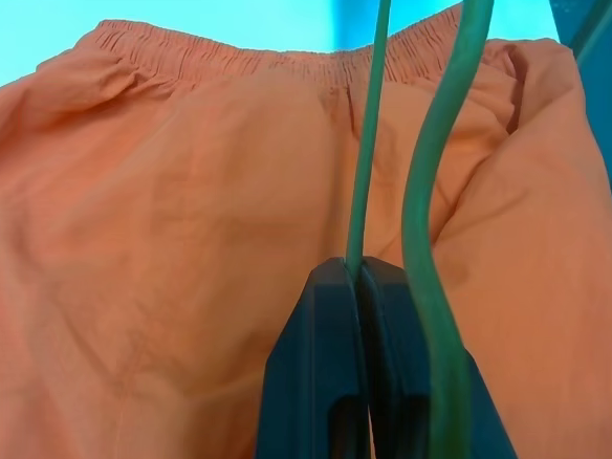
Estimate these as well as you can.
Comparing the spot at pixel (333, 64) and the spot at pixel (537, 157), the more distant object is the spot at pixel (333, 64).
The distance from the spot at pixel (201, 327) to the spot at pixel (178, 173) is 67mm.
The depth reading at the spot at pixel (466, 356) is 65mm.
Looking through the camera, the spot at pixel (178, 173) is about 178mm away.
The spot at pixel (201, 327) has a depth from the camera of 151mm.
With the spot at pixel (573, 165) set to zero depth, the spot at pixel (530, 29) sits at 82mm.
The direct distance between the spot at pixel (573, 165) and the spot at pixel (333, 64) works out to 119mm.
